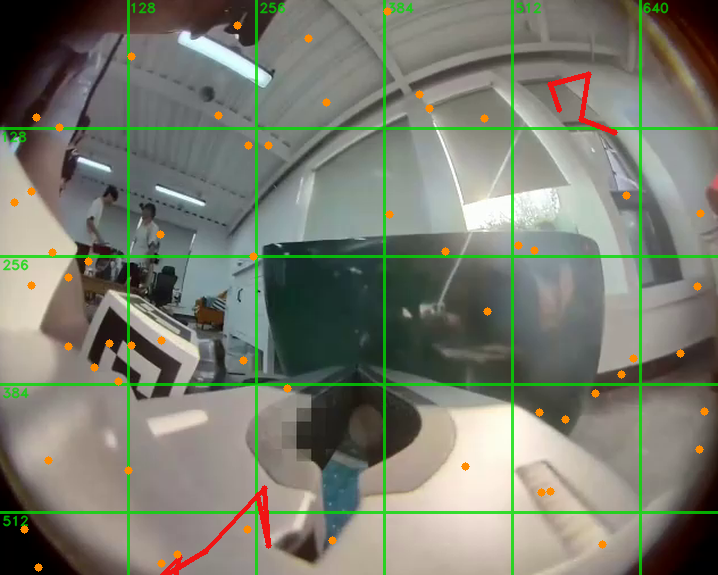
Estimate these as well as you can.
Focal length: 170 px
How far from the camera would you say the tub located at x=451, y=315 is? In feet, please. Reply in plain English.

The tub located at x=451, y=315 is at a depth of 0.9 feet.

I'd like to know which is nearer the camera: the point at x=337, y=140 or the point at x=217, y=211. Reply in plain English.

Of the point at x=337, y=140 and the point at x=217, y=211, the lower depth value goes to the point at x=337, y=140.

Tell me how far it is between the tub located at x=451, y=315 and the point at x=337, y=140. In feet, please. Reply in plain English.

As the crow flies, the tub located at x=451, y=315 to the point at x=337, y=140 is 8.0 feet.

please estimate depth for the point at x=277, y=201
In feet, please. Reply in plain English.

Looking through the camera, the point at x=277, y=201 is about 7.8 feet away.

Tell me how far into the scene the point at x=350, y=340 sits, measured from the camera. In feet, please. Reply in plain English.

The camera is separated from the point at x=350, y=340 by 1.2 feet.

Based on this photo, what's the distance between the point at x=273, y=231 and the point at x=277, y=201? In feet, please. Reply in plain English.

The Euclidean distance from the point at x=273, y=231 to the point at x=277, y=201 measures 1.9 feet.

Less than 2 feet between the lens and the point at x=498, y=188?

No

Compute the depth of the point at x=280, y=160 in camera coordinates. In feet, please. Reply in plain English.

Measured from the camera, the point at x=280, y=160 is 7.6 feet away.

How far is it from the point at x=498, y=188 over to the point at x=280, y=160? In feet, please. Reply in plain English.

A straight line from the point at x=498, y=188 to the point at x=280, y=160 would be 10.0 feet long.

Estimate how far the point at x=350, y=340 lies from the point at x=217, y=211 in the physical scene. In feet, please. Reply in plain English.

The real-world distance between the point at x=217, y=211 and the point at x=350, y=340 is approximately 17.1 feet.

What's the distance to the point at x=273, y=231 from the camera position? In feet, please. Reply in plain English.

The z-distance from the camera to the point at x=273, y=231 is 7.3 feet.

